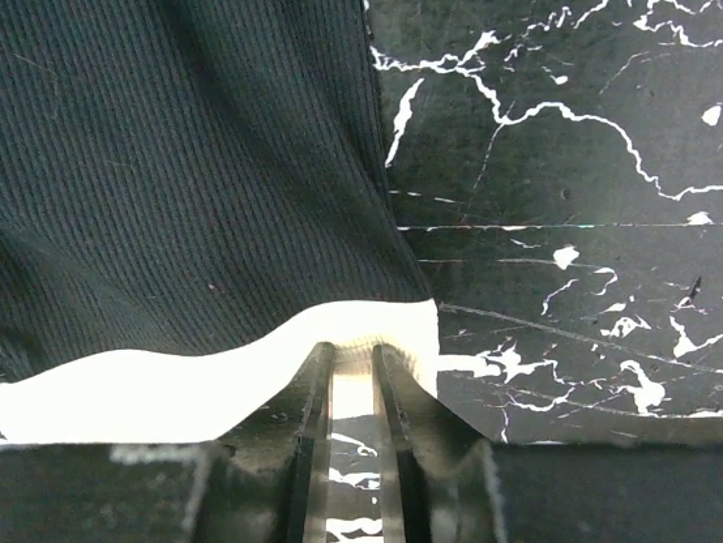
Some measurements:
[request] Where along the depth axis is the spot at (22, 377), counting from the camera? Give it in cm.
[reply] Maybe 14.2 centimetres.
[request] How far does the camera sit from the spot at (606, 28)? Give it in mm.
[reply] The camera is 121 millimetres from the spot at (606, 28).
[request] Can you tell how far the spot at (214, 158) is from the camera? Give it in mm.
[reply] 121 millimetres, roughly.
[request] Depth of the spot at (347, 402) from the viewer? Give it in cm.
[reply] That's 15.5 centimetres.
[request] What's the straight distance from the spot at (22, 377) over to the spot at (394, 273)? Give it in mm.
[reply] ~109 millimetres
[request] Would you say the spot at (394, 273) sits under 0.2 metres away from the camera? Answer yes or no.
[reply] Yes
